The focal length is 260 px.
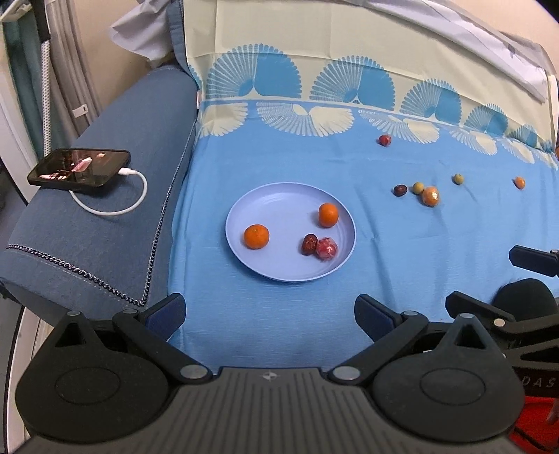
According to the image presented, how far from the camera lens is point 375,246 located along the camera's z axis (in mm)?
391

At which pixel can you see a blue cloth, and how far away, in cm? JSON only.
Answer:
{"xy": [287, 167], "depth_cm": 52.5}

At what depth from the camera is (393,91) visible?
0.650 m

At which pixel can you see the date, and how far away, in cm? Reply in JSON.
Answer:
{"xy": [309, 243], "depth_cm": 37.2}

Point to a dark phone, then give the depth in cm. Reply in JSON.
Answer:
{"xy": [79, 171], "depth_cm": 25.0}

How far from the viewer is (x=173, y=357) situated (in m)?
0.065

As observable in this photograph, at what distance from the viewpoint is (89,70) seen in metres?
0.662

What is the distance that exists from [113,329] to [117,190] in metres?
0.244

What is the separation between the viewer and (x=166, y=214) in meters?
0.388

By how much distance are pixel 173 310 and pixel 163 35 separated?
76.0 centimetres

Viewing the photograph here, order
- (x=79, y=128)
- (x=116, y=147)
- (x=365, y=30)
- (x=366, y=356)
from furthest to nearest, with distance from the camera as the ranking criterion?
(x=79, y=128) → (x=365, y=30) → (x=116, y=147) → (x=366, y=356)

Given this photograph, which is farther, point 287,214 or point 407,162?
point 407,162

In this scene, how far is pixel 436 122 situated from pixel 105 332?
38.22 inches

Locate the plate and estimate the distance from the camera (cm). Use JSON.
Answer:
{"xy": [265, 265], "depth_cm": 36.7}

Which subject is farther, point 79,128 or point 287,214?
point 79,128

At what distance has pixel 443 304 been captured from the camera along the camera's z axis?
320 mm

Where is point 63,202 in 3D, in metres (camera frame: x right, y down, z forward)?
(-0.244, -0.036, 0.230)

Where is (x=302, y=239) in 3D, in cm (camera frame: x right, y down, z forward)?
(4.6, 0.9, 39.8)

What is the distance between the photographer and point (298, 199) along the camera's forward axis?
1.466ft

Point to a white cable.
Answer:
[115, 213]

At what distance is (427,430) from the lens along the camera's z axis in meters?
0.034

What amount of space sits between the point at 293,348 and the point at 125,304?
0.203 m
